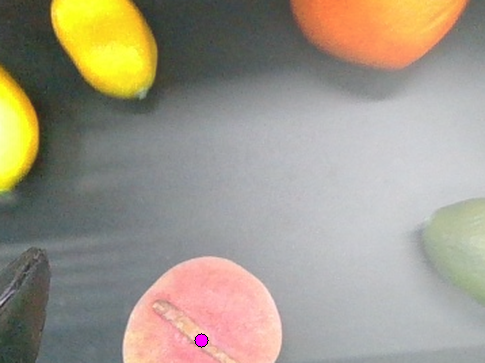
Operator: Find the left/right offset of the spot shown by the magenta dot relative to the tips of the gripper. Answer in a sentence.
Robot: I'd say 18 mm left.
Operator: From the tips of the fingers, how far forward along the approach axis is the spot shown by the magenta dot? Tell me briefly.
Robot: 97 mm or so.
